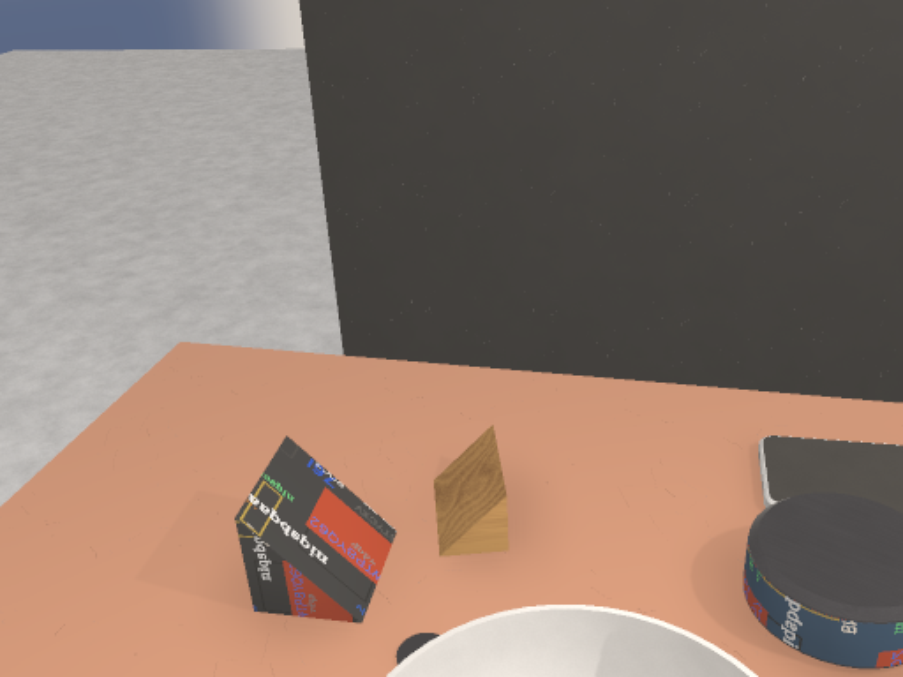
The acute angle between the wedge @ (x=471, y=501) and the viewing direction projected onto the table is 2°.
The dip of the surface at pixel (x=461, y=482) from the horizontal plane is 45°.
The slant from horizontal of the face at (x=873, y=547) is 0°.
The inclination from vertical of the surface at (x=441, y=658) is 1°.
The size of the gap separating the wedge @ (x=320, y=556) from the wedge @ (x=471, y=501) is 2.2 centimeters.
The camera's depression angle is 28°.
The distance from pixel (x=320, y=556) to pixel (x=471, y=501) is 8.6 centimeters.
